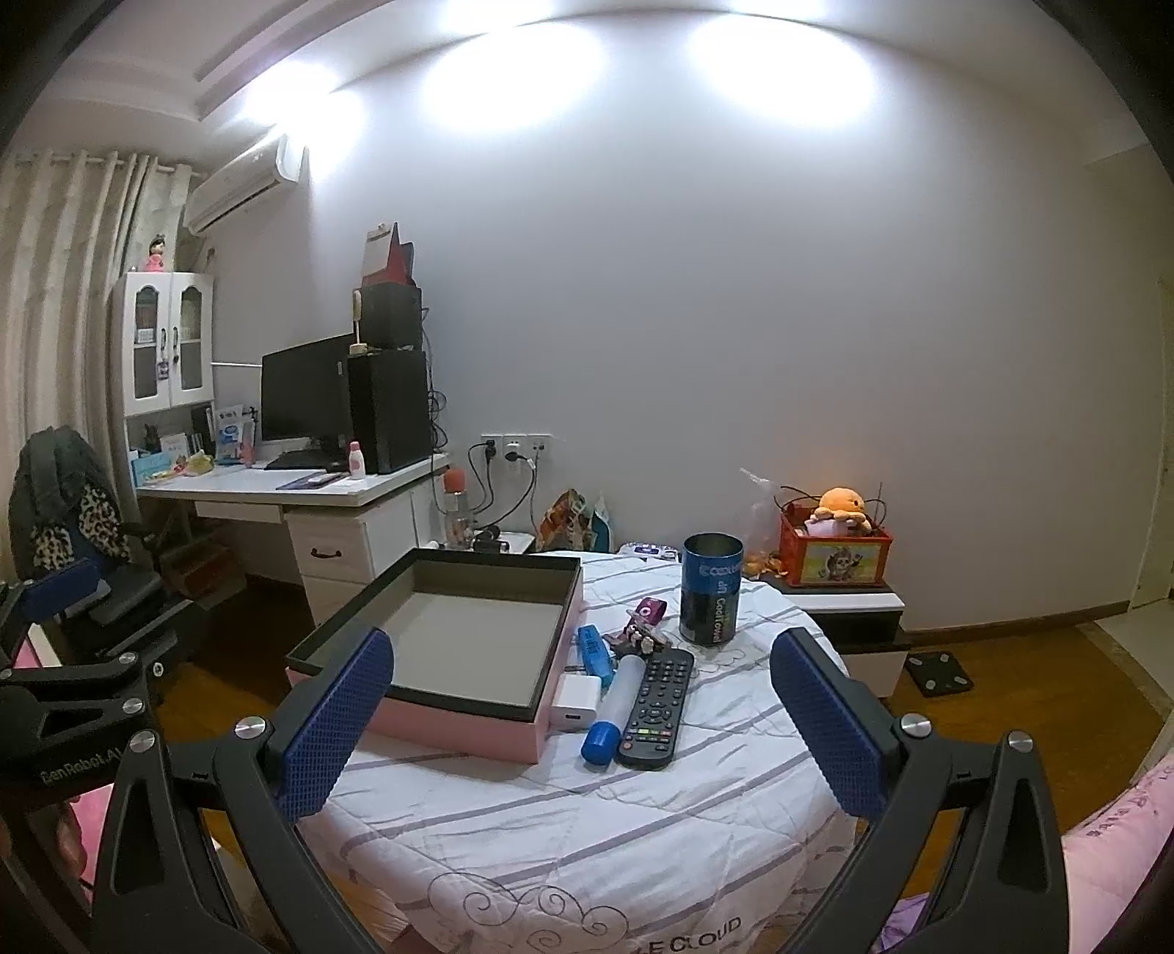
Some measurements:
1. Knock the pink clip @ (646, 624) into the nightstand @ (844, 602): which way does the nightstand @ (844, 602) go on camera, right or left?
right
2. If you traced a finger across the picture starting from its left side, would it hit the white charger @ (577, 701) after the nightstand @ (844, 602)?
no
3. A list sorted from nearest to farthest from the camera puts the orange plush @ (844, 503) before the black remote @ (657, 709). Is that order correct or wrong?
wrong
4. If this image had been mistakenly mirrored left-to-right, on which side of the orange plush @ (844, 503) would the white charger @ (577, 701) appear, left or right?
right
